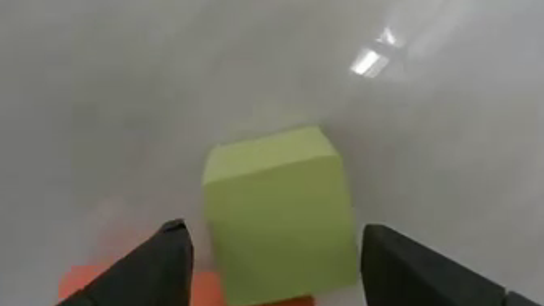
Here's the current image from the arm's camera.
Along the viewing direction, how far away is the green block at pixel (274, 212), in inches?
4.0

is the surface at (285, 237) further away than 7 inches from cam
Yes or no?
no

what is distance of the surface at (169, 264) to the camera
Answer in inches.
3.3

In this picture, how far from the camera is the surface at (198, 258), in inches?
5.6

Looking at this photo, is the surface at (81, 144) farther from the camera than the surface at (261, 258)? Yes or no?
yes

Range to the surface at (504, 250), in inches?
5.8

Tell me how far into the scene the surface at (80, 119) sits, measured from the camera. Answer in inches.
5.2

